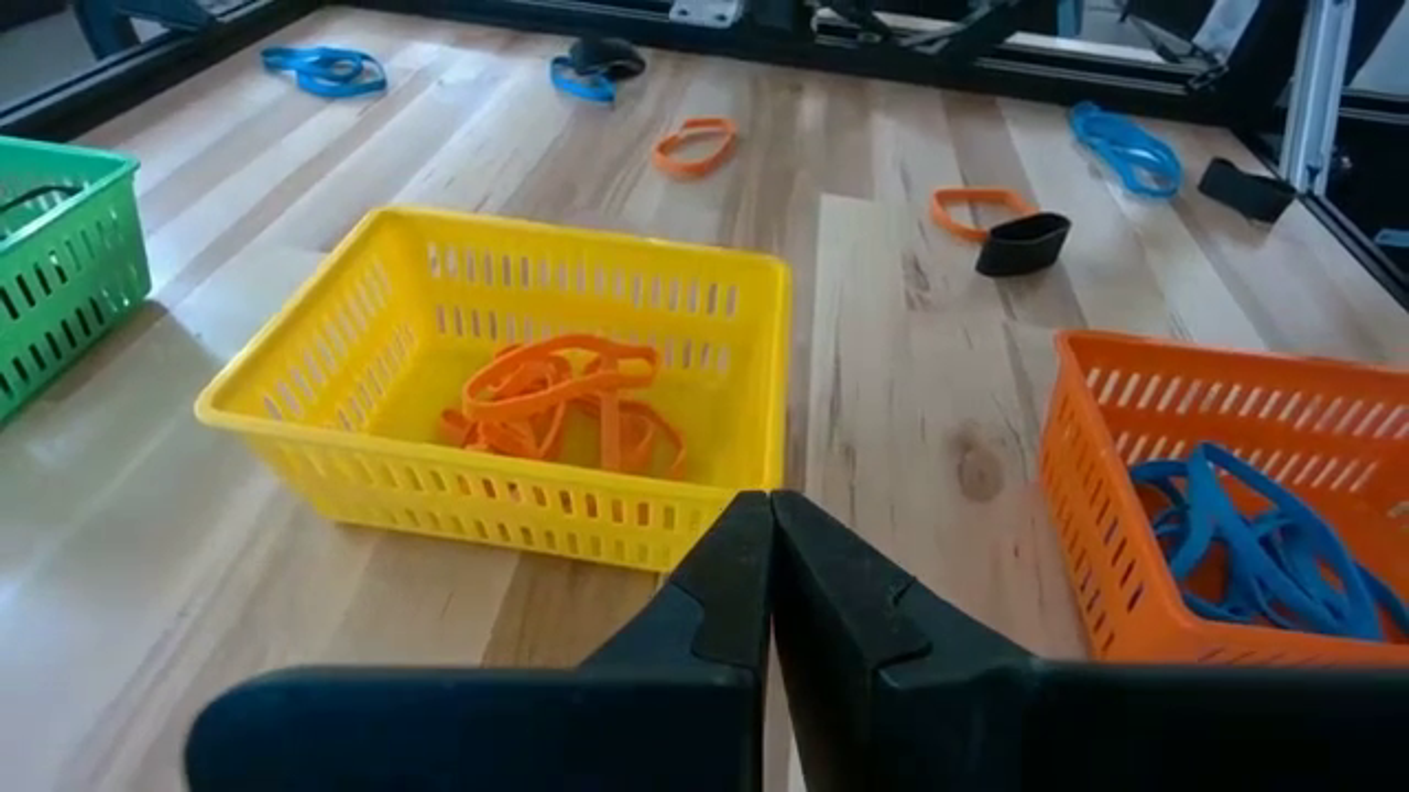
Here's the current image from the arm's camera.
### Starting from the centre of the picture, which direction leads away from the green basket at (75,278), right or left?
Right

### Would turning the camera left swing it toward or away from the orange basket at (1308,416)?
Away from

